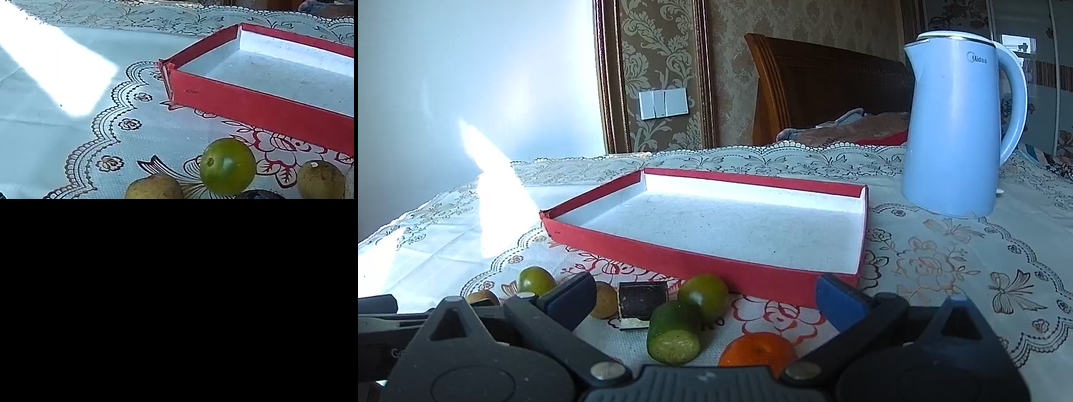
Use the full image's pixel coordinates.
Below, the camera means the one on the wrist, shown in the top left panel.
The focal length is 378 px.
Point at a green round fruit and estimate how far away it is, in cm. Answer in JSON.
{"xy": [226, 166], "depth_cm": 20.3}
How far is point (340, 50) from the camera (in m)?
0.38
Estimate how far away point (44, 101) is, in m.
0.32
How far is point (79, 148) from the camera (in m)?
0.26
